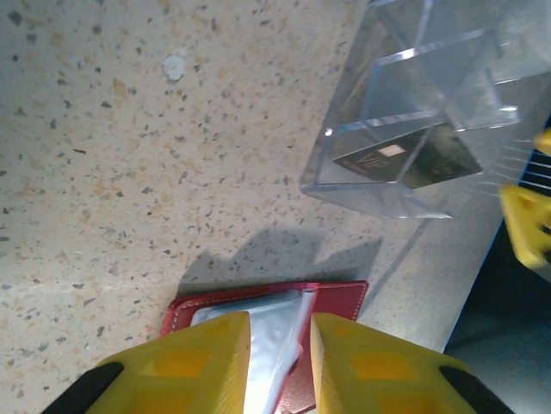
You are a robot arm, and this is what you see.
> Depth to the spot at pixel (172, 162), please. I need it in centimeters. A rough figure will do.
12 centimeters
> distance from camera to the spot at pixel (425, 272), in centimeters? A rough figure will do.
37 centimeters
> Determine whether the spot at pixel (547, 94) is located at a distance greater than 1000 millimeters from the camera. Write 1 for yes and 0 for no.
0
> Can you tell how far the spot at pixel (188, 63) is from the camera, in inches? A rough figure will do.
4 inches
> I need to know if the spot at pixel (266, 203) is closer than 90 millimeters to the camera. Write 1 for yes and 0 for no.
0
